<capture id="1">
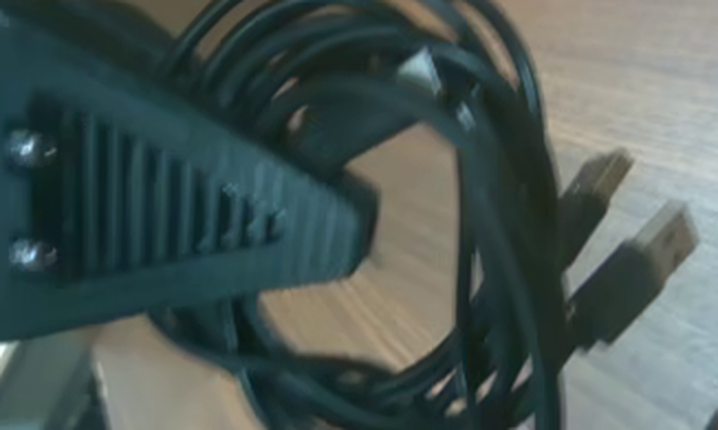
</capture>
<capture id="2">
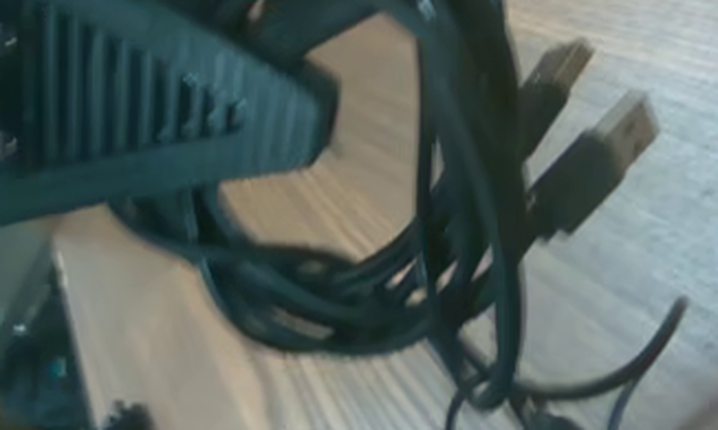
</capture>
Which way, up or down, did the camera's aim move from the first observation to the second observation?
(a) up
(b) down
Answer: b
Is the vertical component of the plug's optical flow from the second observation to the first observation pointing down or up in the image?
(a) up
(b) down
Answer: b
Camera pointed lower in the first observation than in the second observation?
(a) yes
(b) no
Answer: b
